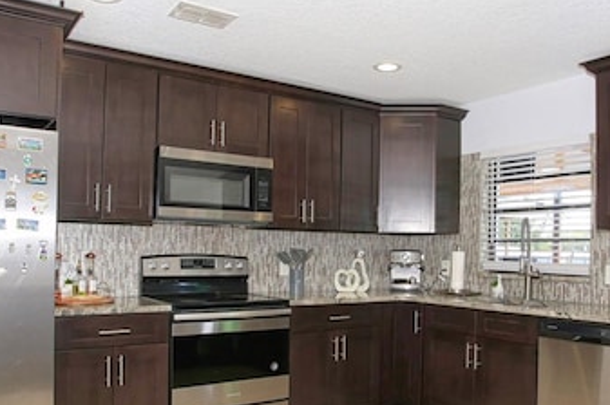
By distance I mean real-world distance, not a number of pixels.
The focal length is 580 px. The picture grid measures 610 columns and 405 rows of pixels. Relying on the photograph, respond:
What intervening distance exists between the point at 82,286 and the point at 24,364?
95 centimetres

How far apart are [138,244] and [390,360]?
6.47ft

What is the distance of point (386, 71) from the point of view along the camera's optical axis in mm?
3873

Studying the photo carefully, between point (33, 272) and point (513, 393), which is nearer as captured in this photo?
point (33, 272)

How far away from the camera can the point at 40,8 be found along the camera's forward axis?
296cm

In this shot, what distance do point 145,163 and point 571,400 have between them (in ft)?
9.40

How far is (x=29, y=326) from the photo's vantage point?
108 inches

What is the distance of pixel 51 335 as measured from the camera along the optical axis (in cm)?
279

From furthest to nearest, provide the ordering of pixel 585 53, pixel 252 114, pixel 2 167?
pixel 252 114, pixel 585 53, pixel 2 167

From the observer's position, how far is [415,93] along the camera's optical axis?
4.41 meters

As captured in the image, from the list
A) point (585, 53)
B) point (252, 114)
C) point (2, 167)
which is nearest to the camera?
point (2, 167)

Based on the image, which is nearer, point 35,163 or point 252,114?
point 35,163

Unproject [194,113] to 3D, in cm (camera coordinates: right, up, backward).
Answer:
(-71, 57, -388)

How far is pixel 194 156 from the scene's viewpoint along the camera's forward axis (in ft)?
12.5

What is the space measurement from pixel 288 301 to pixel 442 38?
184 cm

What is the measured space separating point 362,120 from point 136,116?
176 centimetres

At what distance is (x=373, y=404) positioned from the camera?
13.5 feet

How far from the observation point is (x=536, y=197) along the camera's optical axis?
4.16 meters

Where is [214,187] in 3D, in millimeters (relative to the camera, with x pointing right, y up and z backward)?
(-588, 92, -3858)

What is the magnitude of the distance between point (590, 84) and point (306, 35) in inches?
77.1

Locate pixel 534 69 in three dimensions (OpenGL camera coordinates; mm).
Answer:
(1486, 850, -3787)

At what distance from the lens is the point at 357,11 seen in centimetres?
295

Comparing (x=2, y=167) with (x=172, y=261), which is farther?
(x=172, y=261)
